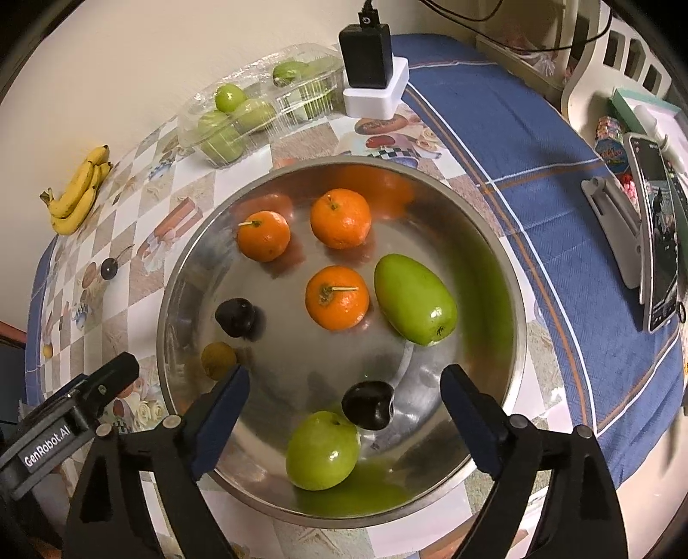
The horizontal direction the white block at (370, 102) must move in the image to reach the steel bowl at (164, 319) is left.
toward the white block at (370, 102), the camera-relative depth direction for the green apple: farther
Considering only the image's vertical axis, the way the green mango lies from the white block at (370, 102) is down.
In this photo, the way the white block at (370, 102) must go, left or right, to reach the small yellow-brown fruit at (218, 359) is left.
